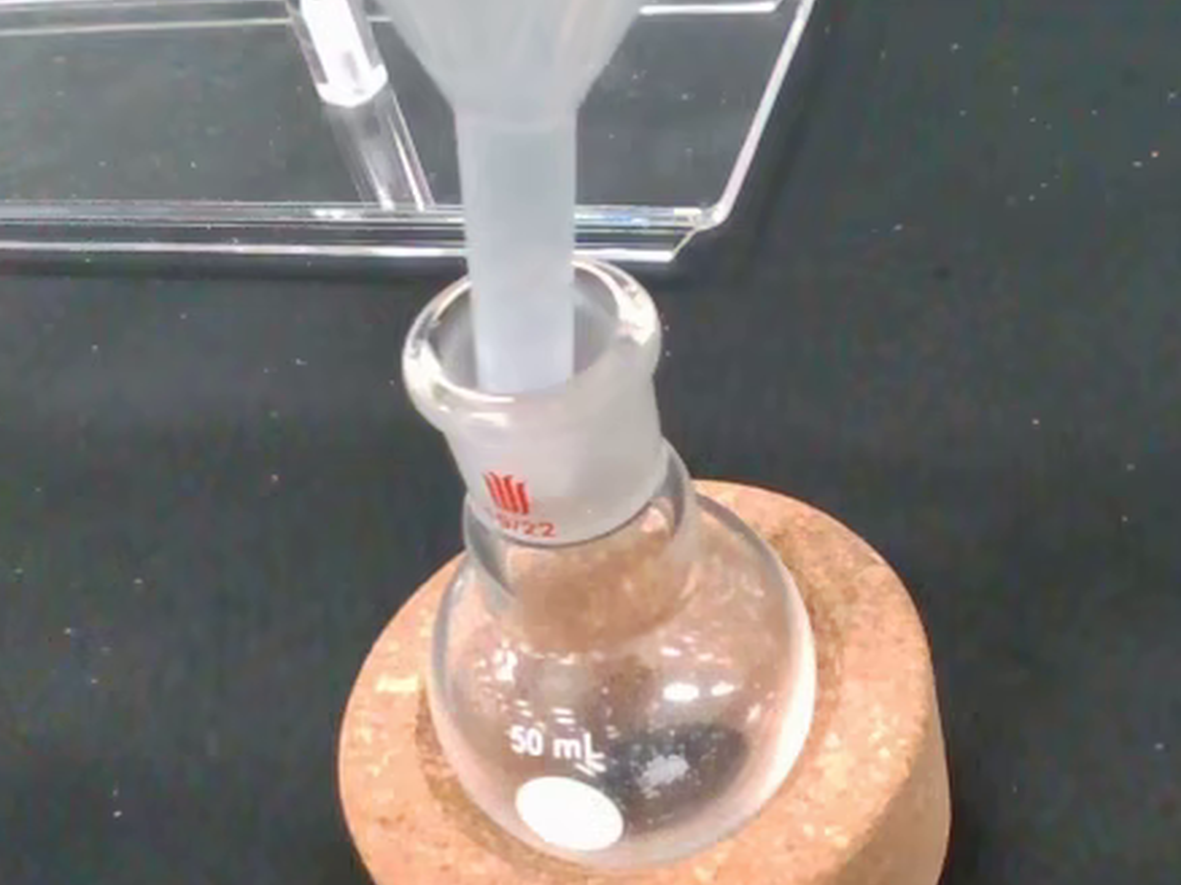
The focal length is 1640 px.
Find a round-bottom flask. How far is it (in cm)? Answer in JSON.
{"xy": [624, 673], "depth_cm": 18.8}
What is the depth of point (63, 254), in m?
0.364
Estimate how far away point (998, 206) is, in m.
0.318
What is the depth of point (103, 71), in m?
0.415
